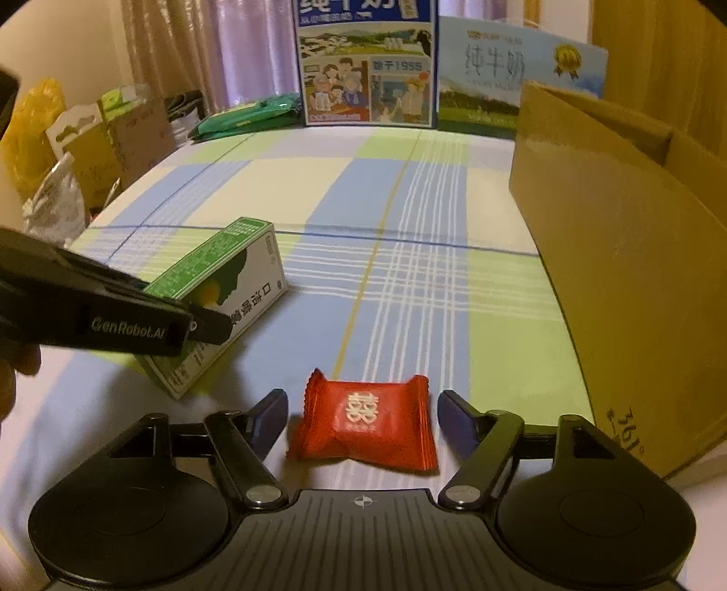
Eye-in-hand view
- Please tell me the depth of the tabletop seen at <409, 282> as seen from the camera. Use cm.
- 24.7 centimeters
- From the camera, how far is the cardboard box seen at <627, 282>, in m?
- 0.131 meters
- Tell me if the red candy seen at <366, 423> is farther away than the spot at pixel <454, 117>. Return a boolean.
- False
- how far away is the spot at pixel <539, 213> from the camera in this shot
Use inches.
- 10.1 inches
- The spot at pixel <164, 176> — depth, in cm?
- 43.8 centimeters
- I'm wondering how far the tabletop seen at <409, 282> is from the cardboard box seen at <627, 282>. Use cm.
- 15.1 centimeters
